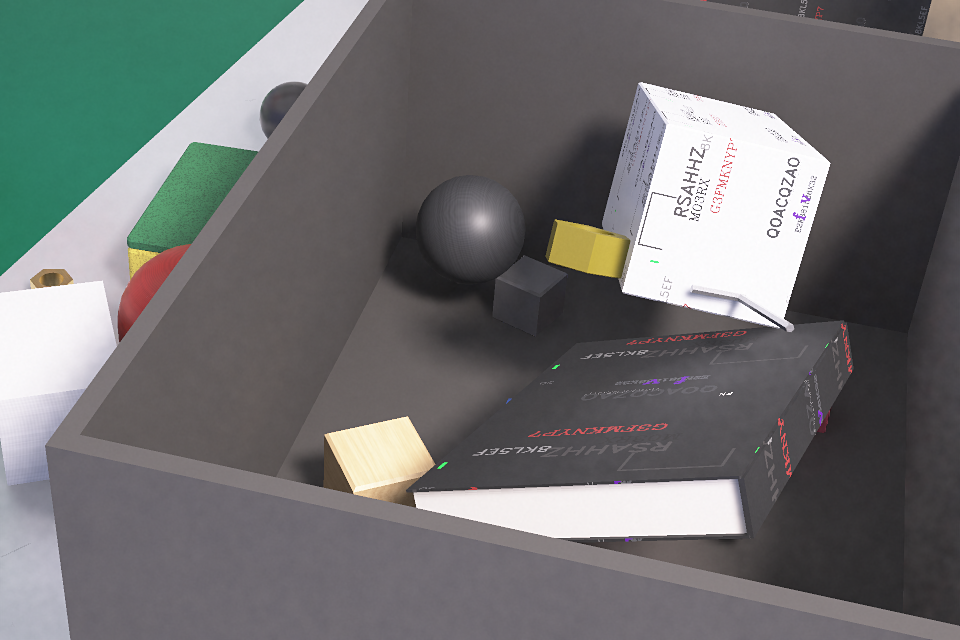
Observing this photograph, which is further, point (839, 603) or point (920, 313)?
point (920, 313)

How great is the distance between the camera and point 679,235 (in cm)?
63.6

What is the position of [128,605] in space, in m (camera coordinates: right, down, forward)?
(-0.114, 0.093, 0.497)

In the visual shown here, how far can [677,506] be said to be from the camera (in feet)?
1.636

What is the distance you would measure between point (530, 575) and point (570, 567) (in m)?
0.013

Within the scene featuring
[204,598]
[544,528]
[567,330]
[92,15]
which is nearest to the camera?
[204,598]

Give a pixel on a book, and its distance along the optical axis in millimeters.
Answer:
(649, 437), 540 millimeters

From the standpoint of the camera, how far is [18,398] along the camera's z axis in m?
0.665

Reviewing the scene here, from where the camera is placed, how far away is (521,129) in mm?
814

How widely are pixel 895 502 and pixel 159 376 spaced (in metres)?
0.366

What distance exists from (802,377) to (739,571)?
135mm

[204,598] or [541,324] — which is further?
[541,324]

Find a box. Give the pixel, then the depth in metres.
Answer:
(712,202), 0.632 metres

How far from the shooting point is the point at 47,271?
2.653 ft

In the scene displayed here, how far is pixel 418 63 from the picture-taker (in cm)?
80.6

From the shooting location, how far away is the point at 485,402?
758mm

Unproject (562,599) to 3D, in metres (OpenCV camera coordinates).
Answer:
(0.024, 0.082, 0.449)

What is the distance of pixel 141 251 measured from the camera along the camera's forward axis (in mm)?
791

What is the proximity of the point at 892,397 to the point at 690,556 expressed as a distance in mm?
169
